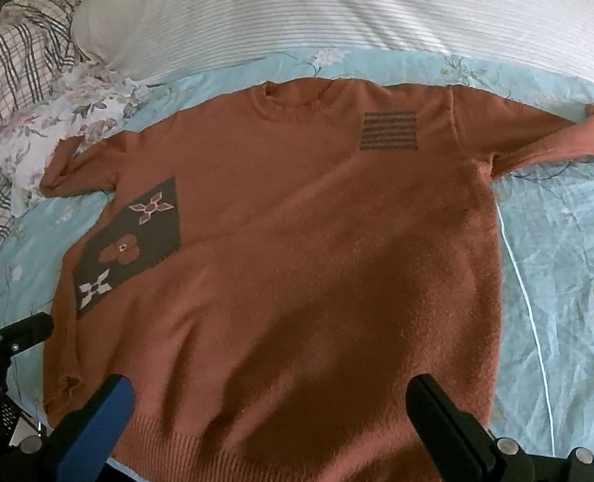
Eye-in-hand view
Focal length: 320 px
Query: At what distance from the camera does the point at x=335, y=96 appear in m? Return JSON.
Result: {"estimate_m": 0.449}
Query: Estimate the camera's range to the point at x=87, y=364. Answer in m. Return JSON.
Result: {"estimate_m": 0.237}
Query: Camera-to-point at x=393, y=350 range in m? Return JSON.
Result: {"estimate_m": 0.183}
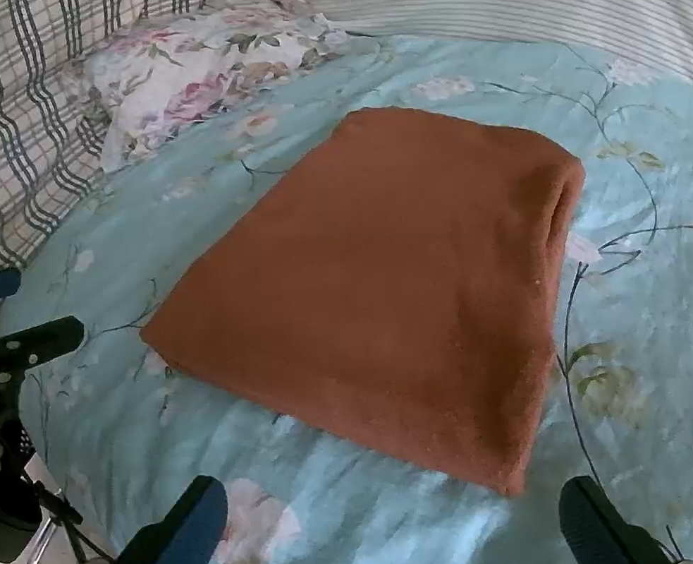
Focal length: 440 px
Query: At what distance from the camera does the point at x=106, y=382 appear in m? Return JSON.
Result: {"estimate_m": 0.281}
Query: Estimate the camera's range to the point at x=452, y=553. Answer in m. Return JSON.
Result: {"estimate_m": 0.159}
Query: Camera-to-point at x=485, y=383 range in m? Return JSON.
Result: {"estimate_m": 0.184}
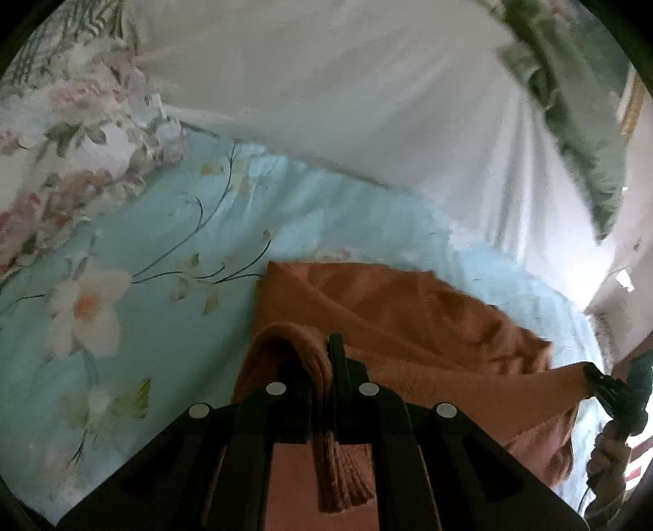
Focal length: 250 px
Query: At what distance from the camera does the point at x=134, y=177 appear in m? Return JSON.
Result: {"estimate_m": 0.218}
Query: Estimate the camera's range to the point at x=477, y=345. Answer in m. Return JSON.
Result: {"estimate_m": 0.259}
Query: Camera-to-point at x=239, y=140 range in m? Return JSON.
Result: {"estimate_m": 0.296}
